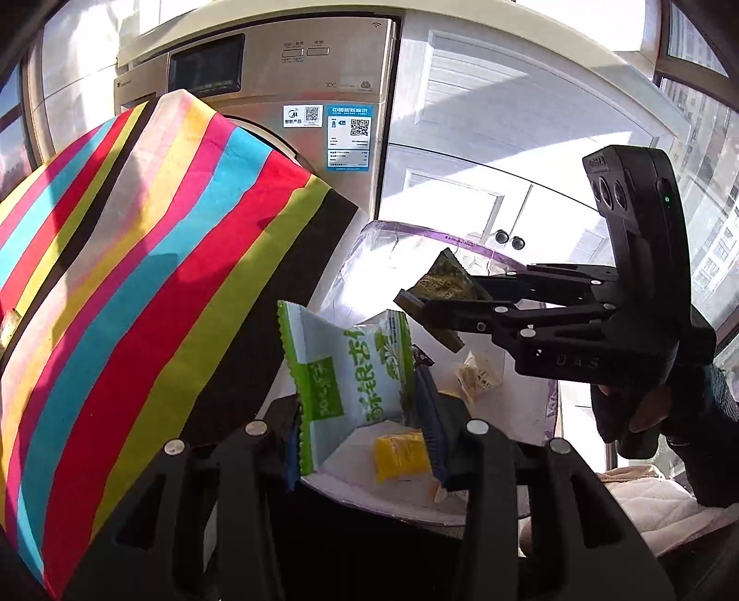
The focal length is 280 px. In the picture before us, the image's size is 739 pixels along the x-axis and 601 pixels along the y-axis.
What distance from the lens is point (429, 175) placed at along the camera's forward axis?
18.27 inches

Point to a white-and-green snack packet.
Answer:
(342, 356)

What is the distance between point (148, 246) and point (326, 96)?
1.012 feet

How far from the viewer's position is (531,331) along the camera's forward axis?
105 mm

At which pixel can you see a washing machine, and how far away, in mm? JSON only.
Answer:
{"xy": [300, 93], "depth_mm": 315}

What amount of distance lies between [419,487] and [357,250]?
28.6cm

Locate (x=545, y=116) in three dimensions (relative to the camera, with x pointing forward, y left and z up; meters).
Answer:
(0.319, -0.288, 0.304)

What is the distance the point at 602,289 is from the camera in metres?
0.127

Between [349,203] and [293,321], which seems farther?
[349,203]

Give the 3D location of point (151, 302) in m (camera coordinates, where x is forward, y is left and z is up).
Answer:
(0.215, 0.208, 0.002)

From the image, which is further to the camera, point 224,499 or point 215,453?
point 215,453

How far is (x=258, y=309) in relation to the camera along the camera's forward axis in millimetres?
223

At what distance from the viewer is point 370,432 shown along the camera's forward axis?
30.4 cm

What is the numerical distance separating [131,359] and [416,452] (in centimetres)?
28.2

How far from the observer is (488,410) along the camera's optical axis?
1.020 feet

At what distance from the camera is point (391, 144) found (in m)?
0.436

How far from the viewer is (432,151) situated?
1.407ft

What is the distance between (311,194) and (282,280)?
149 mm

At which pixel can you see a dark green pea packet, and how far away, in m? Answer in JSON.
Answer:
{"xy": [443, 277], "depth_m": 0.185}

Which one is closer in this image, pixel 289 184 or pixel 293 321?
pixel 293 321
